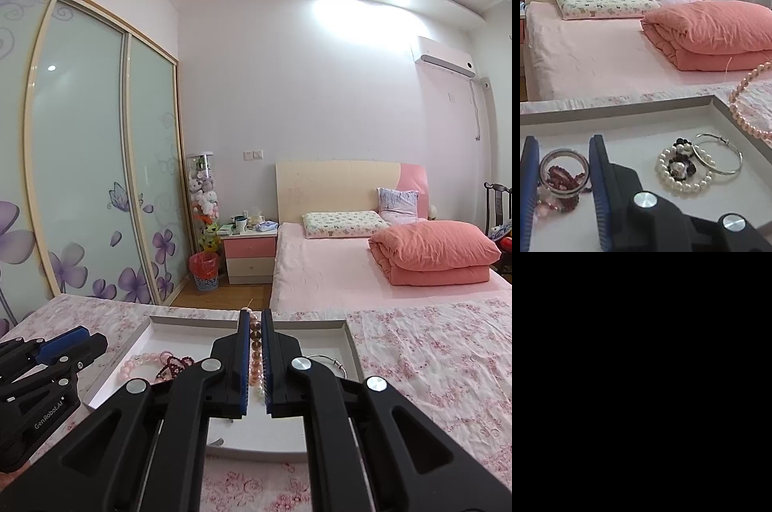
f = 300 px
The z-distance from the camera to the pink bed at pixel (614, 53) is 133.9 cm.
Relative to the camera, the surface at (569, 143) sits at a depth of 33.2 cm.
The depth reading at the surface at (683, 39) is 121.4 cm.
